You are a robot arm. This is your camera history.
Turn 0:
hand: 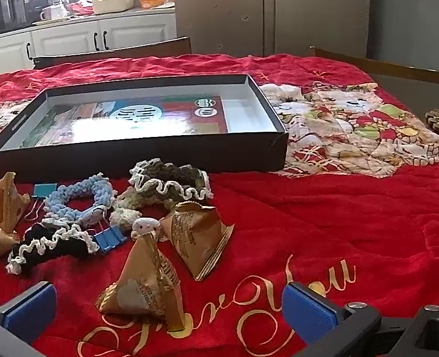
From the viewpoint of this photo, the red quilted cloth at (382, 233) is 270 millimeters away.
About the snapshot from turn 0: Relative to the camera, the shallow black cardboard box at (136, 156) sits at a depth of 327 millimeters.
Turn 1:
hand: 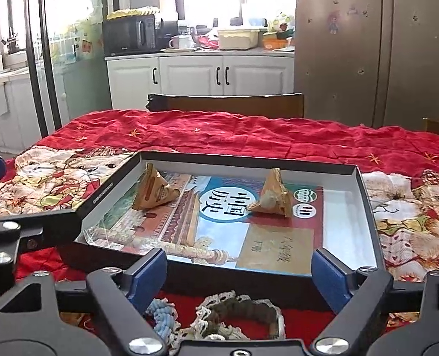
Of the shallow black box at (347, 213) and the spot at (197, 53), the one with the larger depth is the spot at (197, 53).
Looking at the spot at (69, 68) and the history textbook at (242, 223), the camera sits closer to the history textbook at (242, 223).
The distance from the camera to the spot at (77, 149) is 597 millimeters.
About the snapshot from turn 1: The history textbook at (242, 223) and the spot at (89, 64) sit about 2217 millimeters from each other.
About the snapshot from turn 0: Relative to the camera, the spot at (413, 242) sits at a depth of 261 millimeters.
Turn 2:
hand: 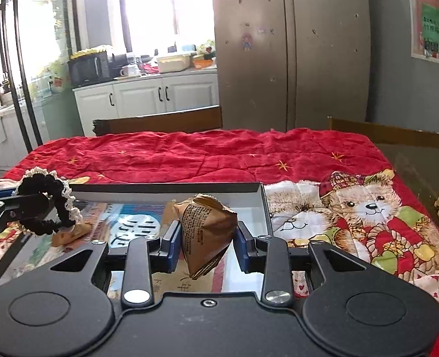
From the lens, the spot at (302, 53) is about 1136 millimeters away.
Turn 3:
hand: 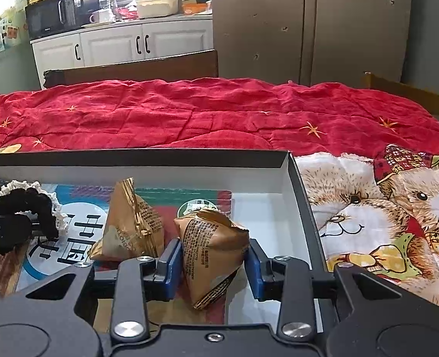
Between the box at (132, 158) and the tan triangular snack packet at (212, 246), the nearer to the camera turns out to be the tan triangular snack packet.
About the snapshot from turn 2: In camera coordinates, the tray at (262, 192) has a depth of 310 millimeters.
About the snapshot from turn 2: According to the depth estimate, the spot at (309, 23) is 1039 millimeters from the camera.
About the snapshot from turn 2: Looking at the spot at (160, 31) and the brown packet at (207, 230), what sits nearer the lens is the brown packet at (207, 230).
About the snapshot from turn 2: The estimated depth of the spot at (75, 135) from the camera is 2019 millimeters.
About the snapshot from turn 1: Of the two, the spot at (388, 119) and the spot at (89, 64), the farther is the spot at (89, 64).
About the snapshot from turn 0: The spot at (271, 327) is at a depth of 194 millimeters.
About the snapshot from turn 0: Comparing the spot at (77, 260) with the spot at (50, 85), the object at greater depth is the spot at (50, 85).
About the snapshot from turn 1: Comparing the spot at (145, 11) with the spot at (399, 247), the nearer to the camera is the spot at (399, 247).
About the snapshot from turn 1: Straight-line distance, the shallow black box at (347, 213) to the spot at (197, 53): 1747 millimeters.
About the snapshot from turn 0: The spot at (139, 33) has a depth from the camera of 1811 millimeters.
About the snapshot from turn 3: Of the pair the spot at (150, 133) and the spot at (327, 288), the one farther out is the spot at (150, 133).
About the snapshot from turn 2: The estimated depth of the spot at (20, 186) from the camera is 145 millimeters.
